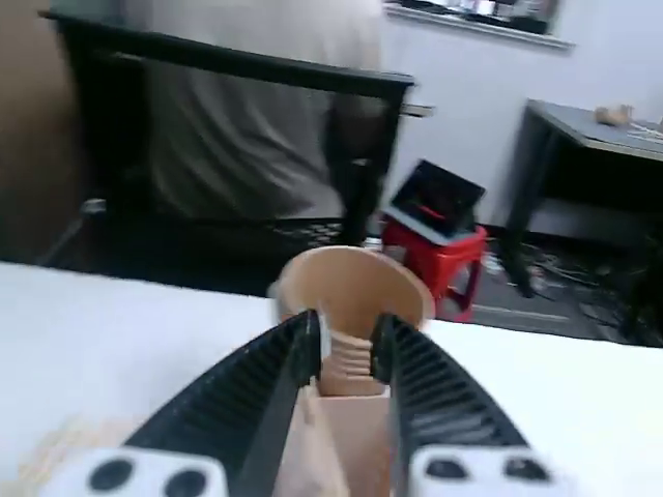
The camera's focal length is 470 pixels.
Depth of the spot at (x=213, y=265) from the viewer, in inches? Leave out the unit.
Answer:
31.9
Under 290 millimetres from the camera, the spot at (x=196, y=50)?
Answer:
No.
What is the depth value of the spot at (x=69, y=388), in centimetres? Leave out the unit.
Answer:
36.8
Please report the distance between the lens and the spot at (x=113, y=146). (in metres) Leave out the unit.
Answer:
0.688
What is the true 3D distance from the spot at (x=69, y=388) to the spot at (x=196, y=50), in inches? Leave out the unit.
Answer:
15.3
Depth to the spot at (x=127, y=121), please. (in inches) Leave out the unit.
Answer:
27.0
